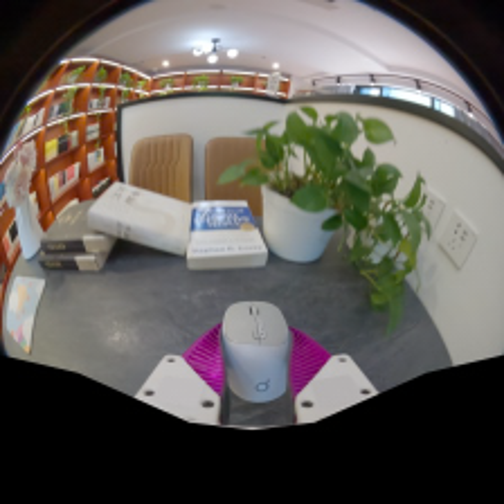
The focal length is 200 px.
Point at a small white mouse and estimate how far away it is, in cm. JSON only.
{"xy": [264, 343], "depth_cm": 11.2}
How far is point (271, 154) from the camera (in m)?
0.27
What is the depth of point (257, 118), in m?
1.08
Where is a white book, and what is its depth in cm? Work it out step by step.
Location: (223, 235)
Endpoints: (192, 235), (259, 235)
Apparent span = 259 − 192 = 67 px
True span ≈ 13.0 cm
Depth = focal length × true span / apparent span = 200 × 13.0 / 67 = 38.8 cm
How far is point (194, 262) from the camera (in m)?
0.32
